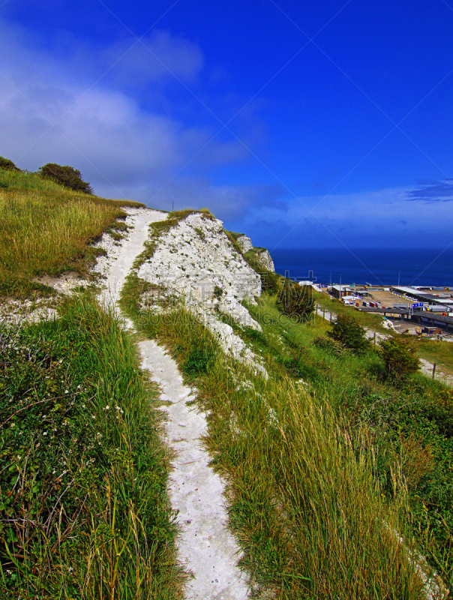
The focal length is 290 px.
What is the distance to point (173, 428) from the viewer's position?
4.84 meters

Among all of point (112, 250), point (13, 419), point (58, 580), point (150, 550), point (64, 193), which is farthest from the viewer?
point (64, 193)

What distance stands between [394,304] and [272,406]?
77.3 m

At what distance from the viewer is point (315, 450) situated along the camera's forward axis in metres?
3.80

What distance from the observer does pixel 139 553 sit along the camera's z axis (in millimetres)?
2600

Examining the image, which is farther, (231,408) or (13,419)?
(231,408)

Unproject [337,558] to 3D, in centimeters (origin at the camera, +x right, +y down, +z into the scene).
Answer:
(104, 242, 270)

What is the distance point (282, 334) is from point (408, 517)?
11.8 m

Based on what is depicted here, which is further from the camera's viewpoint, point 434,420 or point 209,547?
point 434,420

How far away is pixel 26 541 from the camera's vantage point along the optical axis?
7.91ft

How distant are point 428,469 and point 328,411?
2.07m

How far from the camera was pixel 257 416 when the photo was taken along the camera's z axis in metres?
4.70

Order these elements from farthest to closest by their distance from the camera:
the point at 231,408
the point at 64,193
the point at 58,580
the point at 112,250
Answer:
the point at 64,193 → the point at 112,250 → the point at 231,408 → the point at 58,580

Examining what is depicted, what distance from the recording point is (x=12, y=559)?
224 cm

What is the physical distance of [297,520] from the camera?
327cm

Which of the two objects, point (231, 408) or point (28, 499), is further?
point (231, 408)

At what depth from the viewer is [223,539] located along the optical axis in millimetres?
3234

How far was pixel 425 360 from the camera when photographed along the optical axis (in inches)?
904

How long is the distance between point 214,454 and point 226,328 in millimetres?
4902

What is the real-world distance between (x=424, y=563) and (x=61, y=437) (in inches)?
162

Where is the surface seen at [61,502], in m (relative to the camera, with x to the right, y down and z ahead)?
(-1.60, 1.96, 2.80)

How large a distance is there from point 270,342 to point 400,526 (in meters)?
9.05

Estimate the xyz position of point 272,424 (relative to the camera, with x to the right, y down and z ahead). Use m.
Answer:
(0.72, 1.94, 4.50)
